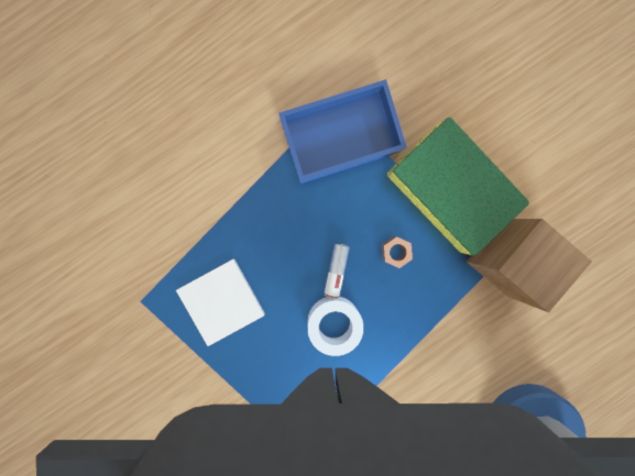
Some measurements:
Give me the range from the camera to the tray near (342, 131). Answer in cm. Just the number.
31.9
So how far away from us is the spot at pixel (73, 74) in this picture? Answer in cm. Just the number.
30.8
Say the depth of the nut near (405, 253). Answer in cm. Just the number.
32.2
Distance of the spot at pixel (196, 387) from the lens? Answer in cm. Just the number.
33.2
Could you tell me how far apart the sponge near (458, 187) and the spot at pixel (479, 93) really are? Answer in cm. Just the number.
10.2
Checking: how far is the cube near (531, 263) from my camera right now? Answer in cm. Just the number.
28.1
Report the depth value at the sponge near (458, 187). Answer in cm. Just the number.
30.3
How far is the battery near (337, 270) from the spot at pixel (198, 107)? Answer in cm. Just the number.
20.4
